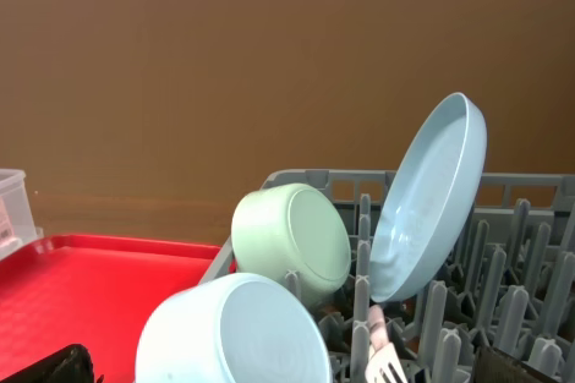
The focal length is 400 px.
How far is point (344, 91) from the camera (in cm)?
56.2
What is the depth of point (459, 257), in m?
0.436
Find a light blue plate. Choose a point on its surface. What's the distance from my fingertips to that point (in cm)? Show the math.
Where the fingertips would meet: pixel (281, 365), depth ~ 9.5 cm
Light blue plate: pixel (431, 195), depth ~ 37.9 cm
Forward = object depth - fingertip depth = 37.9 - 9.5 = 28.4 cm
Right of the fingertips ~ 14.3 cm
Down from the fingertips ~ -5.8 cm
Distance = sqrt(forward**2 + right**2 + down**2) = sqrt(28.4**2 + 14.3**2 + (-5.8)**2) = 32.3 cm
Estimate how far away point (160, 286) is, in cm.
44.7
